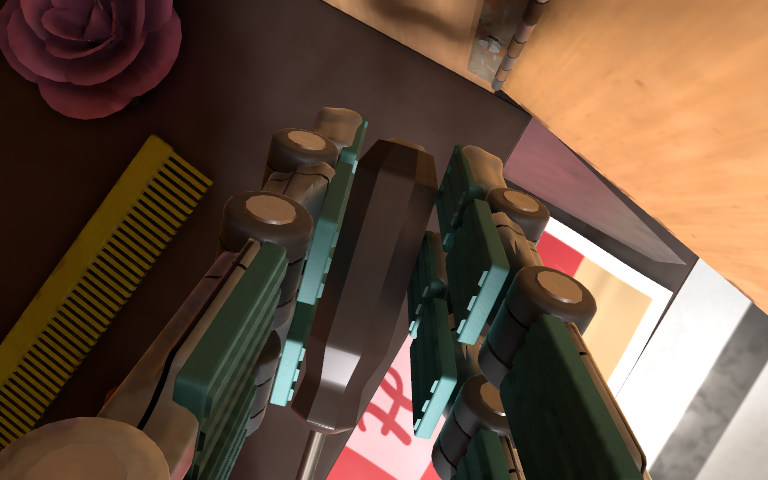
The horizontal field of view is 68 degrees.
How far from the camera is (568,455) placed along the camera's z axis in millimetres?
78

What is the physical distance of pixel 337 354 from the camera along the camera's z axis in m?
0.162

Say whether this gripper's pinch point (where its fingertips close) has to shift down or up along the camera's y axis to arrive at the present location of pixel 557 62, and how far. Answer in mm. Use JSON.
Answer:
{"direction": "up", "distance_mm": 51}

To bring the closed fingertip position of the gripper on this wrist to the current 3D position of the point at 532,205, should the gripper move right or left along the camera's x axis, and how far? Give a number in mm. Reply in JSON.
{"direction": "right", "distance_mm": 33}

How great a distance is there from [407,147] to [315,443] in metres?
0.093

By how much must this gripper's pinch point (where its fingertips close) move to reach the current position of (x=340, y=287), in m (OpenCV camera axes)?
(-0.013, 0.014, 0.012)

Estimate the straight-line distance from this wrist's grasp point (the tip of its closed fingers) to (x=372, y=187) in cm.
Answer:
1.8

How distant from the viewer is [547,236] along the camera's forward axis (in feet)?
1.473

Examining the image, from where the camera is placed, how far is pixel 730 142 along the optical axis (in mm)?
134

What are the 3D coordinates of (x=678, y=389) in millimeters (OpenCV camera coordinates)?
(402, 204, 783)

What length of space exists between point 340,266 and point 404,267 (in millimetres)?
18

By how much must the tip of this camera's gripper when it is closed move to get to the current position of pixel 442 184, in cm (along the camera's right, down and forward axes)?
(1.6, -1.5, 1.1)

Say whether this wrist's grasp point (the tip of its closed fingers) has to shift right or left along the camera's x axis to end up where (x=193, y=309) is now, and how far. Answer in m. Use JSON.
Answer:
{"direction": "left", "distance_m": 0.026}

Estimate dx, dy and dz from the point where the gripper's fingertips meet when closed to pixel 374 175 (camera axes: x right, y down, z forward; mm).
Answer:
(-3, -18, 10)

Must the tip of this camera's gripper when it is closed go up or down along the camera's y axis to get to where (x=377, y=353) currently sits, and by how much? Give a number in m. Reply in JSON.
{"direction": "down", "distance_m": 0.033}

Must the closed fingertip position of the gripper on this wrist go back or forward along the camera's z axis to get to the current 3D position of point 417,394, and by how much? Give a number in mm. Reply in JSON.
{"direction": "back", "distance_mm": 19}

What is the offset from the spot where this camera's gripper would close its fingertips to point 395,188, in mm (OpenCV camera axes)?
(3, -14, 9)

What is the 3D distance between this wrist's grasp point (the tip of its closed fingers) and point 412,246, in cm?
1.7

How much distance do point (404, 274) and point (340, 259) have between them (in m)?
0.019

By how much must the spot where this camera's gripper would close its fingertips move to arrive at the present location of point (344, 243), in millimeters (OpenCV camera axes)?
(-12, 1, 14)
